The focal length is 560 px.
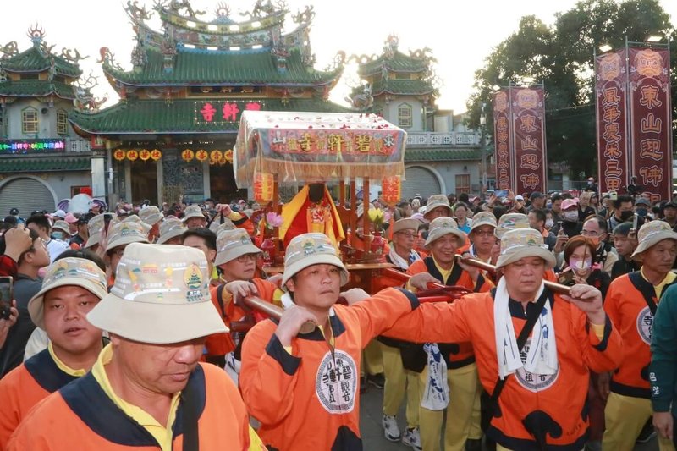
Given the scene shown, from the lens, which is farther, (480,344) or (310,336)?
(480,344)

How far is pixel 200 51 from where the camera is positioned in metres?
27.0

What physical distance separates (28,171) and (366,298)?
97.2 ft

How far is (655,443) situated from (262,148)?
15.3 ft

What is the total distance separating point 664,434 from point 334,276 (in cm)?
216

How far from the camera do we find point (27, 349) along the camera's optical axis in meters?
2.87

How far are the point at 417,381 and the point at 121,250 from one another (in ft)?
9.08

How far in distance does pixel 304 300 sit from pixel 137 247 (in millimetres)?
1234

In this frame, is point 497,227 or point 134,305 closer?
point 134,305

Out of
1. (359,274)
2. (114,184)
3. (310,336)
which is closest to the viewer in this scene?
(310,336)

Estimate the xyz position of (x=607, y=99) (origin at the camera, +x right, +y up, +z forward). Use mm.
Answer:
(6988, 3279, 14664)

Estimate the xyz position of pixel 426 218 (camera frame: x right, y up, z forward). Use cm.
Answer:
(123, 9, 781)

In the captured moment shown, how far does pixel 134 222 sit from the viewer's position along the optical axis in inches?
198

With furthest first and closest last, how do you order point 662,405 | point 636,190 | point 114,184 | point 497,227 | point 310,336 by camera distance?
point 114,184
point 636,190
point 497,227
point 662,405
point 310,336

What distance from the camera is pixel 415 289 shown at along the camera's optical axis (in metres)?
4.12

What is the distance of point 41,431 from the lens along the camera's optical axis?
5.23 feet

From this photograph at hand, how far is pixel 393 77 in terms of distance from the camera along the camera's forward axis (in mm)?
31188

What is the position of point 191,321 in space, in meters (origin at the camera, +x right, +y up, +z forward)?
(-0.44, -0.29, 1.71)

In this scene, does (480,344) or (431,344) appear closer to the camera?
(480,344)

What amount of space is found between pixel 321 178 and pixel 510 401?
411 cm

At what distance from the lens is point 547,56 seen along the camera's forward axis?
33250 millimetres

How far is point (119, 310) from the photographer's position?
5.60 ft

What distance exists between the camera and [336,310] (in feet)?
9.75
